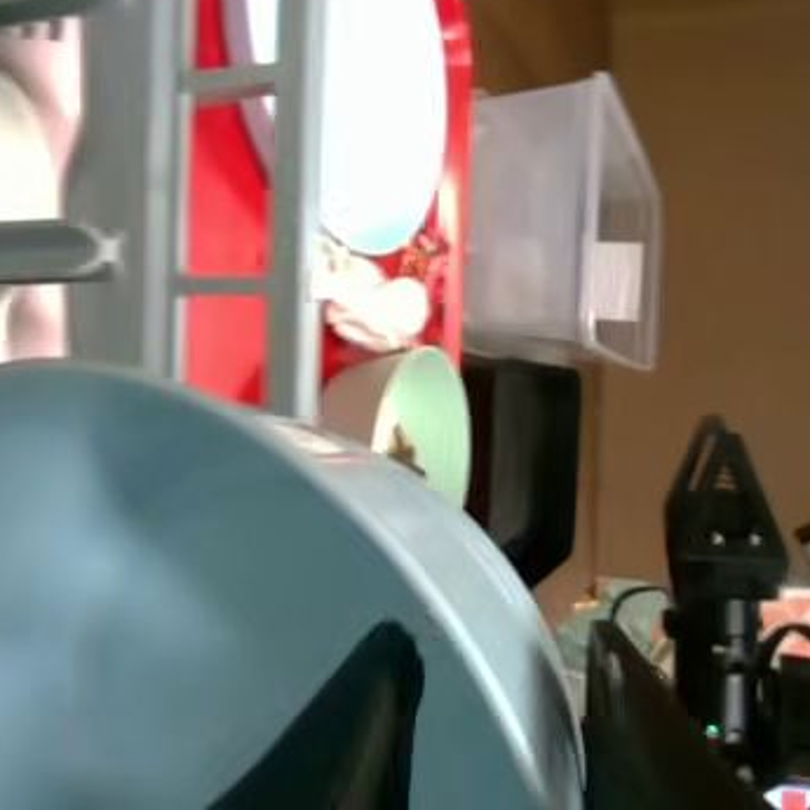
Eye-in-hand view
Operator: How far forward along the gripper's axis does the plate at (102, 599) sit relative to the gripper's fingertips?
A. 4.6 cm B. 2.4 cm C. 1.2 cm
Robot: A
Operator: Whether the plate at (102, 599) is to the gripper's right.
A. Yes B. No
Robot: B
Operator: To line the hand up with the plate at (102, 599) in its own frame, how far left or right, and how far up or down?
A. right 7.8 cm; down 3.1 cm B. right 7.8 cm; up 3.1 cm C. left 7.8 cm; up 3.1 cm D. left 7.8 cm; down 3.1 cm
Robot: D
